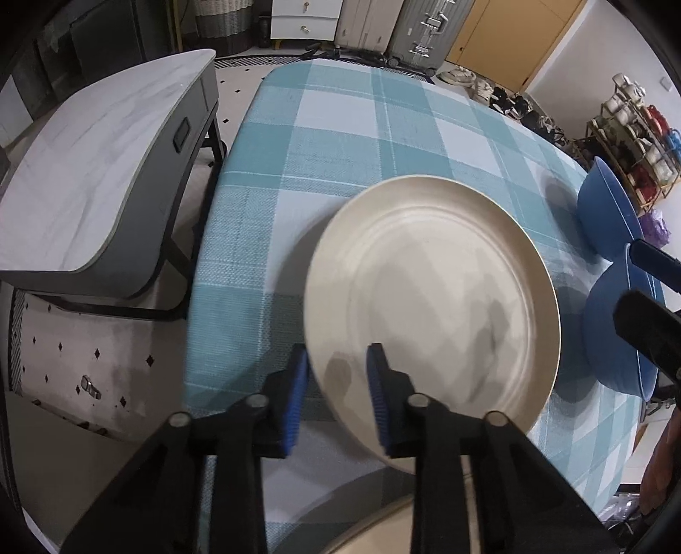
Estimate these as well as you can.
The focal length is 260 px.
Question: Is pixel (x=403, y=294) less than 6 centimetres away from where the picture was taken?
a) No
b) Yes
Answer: a)

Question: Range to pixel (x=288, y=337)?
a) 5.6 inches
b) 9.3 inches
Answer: a)

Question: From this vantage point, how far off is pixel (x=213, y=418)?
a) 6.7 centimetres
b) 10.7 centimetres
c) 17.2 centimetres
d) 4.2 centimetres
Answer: a)

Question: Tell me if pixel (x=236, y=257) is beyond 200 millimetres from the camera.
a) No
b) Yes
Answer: a)

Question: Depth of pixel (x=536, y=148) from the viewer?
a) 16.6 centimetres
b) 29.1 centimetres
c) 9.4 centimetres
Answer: b)

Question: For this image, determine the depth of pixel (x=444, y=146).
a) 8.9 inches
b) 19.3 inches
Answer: a)

